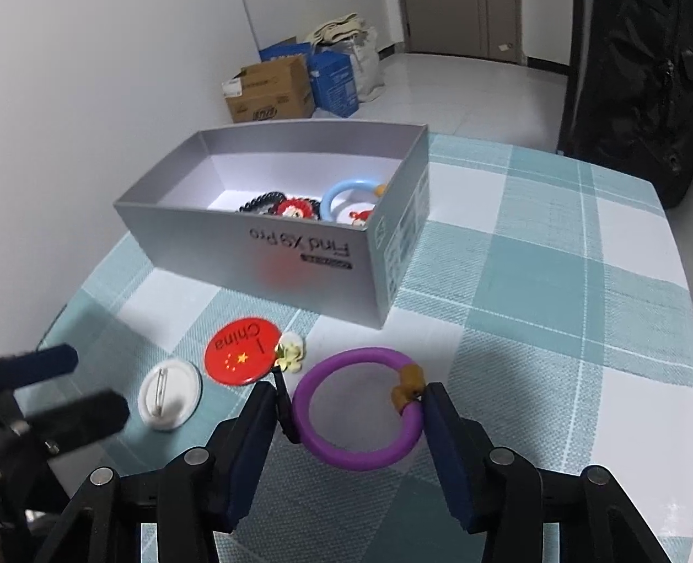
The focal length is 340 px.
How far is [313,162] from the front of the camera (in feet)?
0.71

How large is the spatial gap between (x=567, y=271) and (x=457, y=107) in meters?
1.39

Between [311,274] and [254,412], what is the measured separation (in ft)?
0.23

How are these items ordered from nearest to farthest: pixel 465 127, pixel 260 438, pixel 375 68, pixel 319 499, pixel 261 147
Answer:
pixel 260 438 < pixel 319 499 < pixel 261 147 < pixel 465 127 < pixel 375 68

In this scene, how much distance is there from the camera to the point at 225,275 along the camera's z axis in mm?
184

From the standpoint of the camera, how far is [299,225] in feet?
0.41

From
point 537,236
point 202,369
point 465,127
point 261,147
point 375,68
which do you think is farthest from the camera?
point 375,68

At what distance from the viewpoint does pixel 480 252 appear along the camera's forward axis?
0.18m

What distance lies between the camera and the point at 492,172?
23.3 centimetres

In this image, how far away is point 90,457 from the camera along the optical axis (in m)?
0.13

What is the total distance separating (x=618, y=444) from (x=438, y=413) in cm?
9.3

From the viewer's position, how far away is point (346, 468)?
101 millimetres

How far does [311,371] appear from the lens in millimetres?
126

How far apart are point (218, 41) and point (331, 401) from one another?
126.8cm

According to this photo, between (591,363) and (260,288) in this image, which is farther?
(260,288)

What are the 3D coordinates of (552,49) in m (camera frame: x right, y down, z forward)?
(1.289, -1.503, 1.493)

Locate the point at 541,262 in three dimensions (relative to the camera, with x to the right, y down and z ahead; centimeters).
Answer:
(10.9, -1.2, 16.9)

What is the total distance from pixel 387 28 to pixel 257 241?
2.49m

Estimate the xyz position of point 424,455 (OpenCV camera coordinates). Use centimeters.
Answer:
(3.0, 6.7, 11.7)

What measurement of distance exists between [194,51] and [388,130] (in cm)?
109.5

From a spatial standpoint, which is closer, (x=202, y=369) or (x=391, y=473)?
(x=391, y=473)

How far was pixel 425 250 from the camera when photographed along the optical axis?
0.19m

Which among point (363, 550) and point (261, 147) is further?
point (261, 147)
